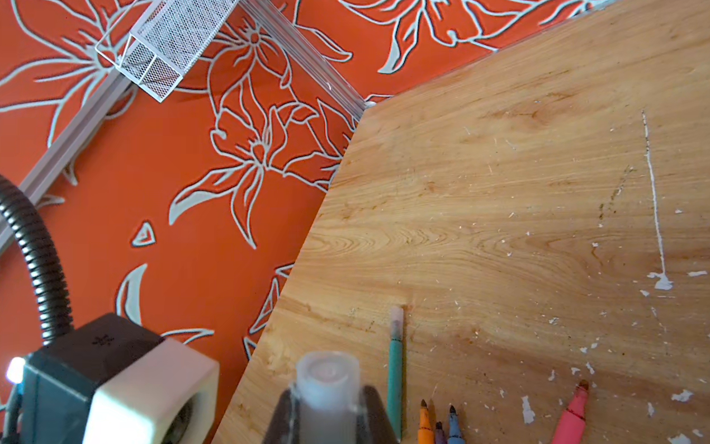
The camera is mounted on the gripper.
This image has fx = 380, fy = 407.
Nearer to camera: point (242, 127), or point (126, 206)? Reply in plain English.
Of point (242, 127) and point (126, 206), the lower depth value goes to point (126, 206).
Say which is nearer to the lens: point (232, 184) or point (506, 222). Reply in plain English.
Of point (506, 222) and point (232, 184), the one nearer the lens is point (506, 222).
Where along the depth axis is point (42, 350), counting from the camera, in m? No need to be exact. Reply in plain English.
From the viewpoint of this photo, point (42, 350) is 0.10 metres away.
